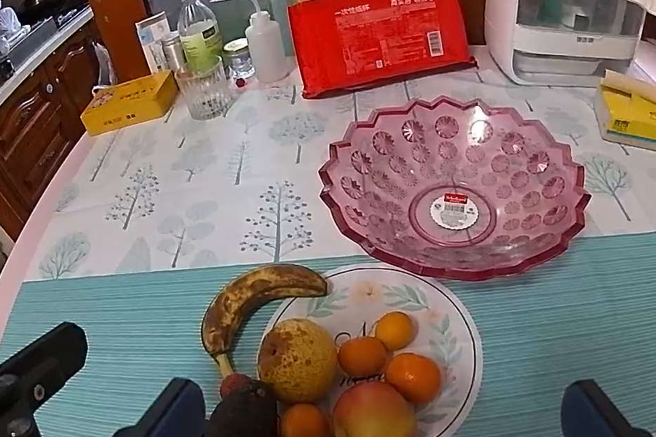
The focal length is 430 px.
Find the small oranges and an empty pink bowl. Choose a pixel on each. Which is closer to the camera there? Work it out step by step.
Small oranges: at (413, 378), depth ≈ 32.2 cm
Empty pink bowl: at (455, 182), depth ≈ 50.2 cm
Depths: 32.2 < 50.2
Closer: small oranges
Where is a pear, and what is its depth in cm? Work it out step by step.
Pixel: (298, 360)
Opposite edges: (297, 318), (297, 403)
Size in pixels = 403 - 318 = 85 px
Real size ≈ 6.8 cm
Depth = focal length × real size / size in pixels = 430 × 6.8 / 85 = 34.4 cm
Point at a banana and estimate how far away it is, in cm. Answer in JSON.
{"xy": [251, 302], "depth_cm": 39.5}
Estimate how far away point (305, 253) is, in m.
0.452
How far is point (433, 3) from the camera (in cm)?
59.0
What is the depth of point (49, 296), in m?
0.433
